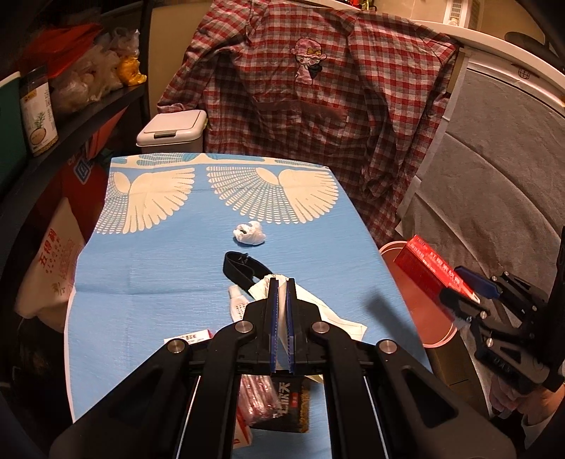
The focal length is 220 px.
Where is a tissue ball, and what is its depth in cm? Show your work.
Pixel: (249, 234)
Edge pixels: (234, 238), (262, 231)
Apparent span = √((262 − 234)² + (238 − 231)²) = 29 px
Real span ≈ 4.1 cm
Depth = focal length × real span ÷ apparent span = 220 × 4.1 ÷ 29 = 31.1 cm
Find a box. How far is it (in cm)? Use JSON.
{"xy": [431, 270], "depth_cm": 16.0}
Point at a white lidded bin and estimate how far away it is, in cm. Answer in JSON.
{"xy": [173, 132], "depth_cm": 48.4}
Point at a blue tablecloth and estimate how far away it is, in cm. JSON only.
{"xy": [159, 268], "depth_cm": 25.1}
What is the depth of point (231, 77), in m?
0.567
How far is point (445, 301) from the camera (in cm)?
14.5
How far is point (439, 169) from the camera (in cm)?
42.8
